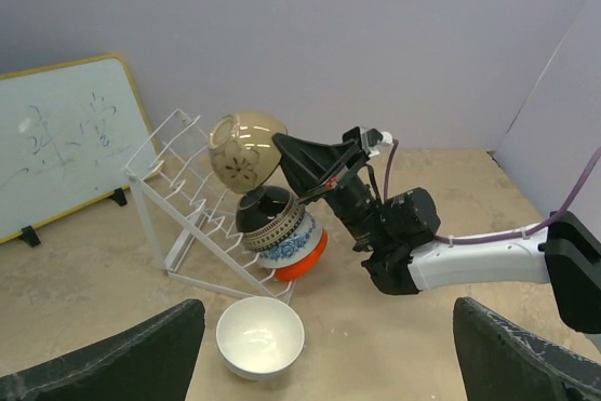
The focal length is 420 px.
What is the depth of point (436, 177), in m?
1.048
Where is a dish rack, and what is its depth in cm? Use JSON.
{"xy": [167, 177], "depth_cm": 73.9}
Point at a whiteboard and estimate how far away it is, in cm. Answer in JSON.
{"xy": [72, 121], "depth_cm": 65.6}
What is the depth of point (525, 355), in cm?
9.0
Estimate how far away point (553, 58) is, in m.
1.038
